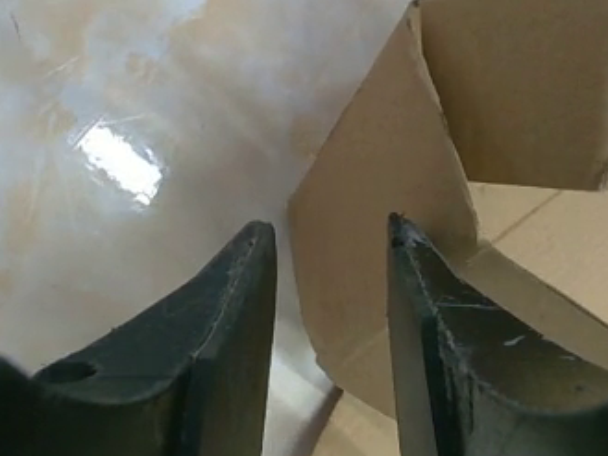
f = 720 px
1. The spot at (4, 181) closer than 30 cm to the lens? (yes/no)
Yes.
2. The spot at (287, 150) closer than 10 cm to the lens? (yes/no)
No.
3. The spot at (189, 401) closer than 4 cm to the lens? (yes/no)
No.
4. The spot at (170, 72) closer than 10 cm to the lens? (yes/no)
No.
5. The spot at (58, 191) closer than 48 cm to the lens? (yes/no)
Yes.
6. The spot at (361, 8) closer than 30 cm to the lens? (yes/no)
Yes.
